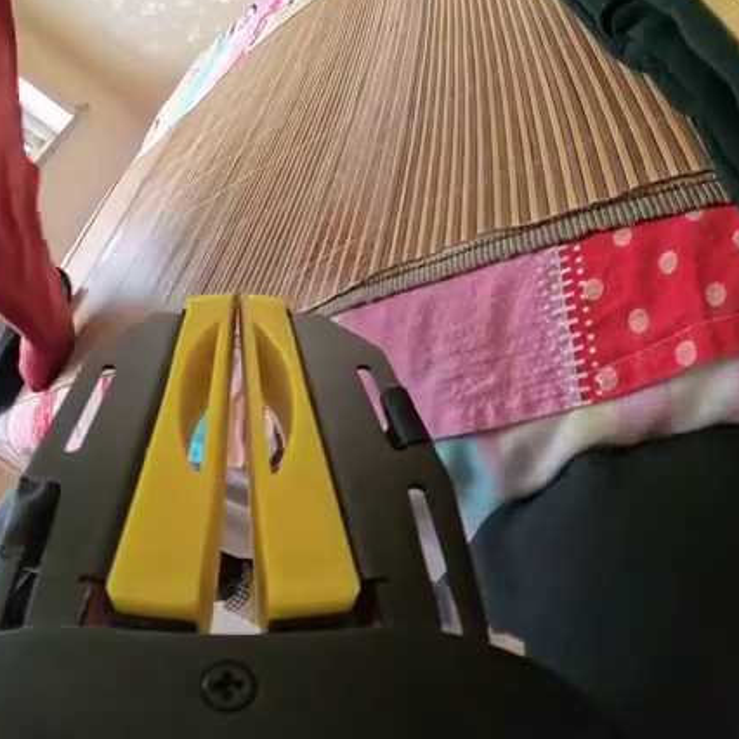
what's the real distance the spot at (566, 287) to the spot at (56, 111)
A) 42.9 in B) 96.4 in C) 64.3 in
B
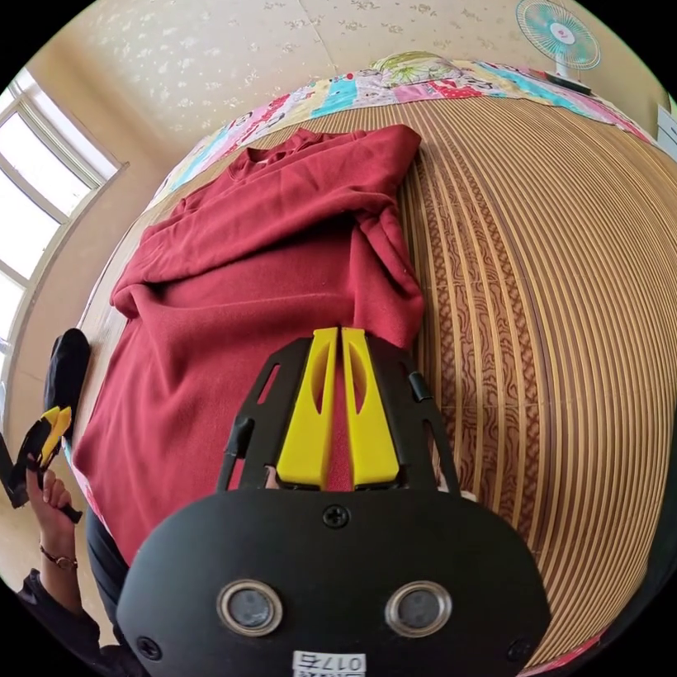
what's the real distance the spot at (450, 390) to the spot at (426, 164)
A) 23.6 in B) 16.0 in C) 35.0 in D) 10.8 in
D
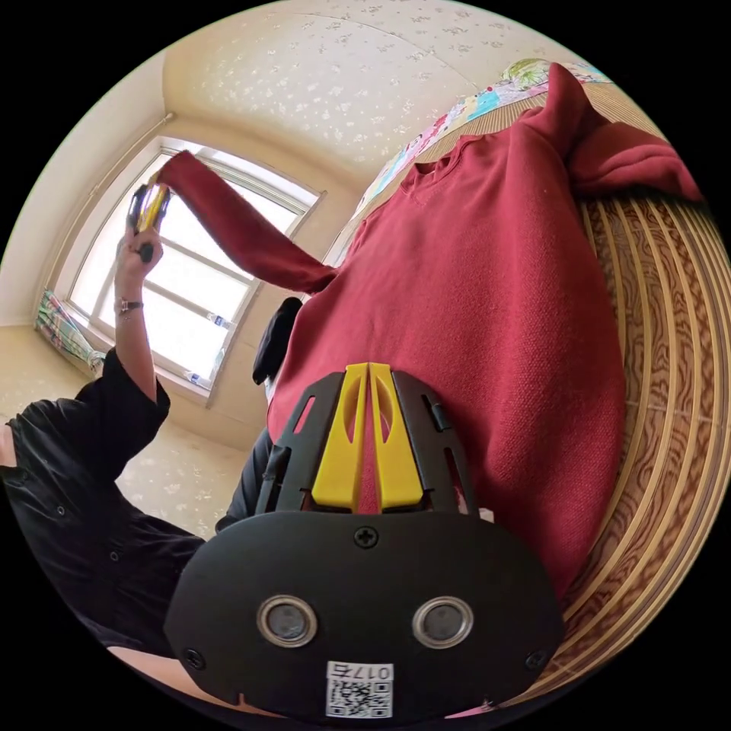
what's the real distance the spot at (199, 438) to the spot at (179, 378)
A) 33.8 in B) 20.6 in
B
